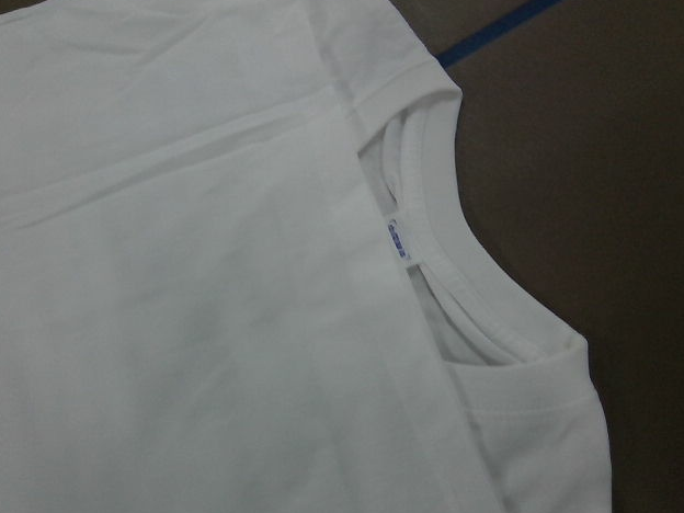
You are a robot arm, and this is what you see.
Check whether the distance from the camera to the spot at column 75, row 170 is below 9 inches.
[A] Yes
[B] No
[B] No
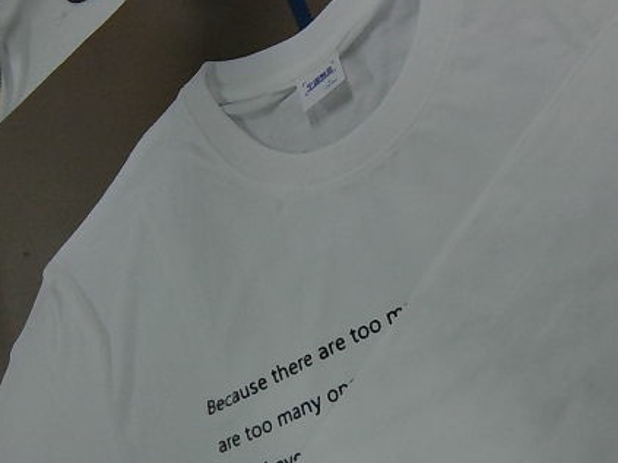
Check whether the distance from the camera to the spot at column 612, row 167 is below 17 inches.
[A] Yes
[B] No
[A] Yes
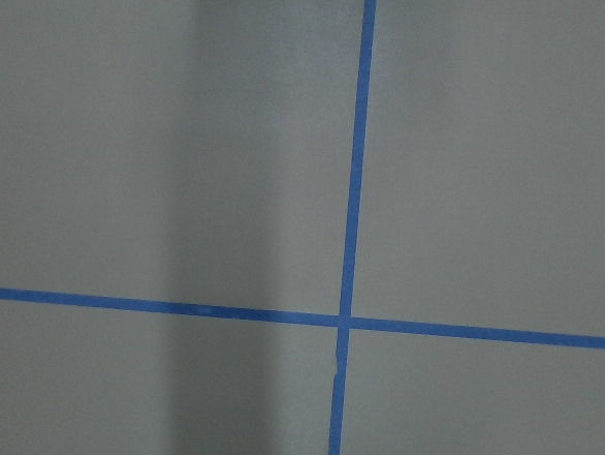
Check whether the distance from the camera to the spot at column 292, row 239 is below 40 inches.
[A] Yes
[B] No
[A] Yes
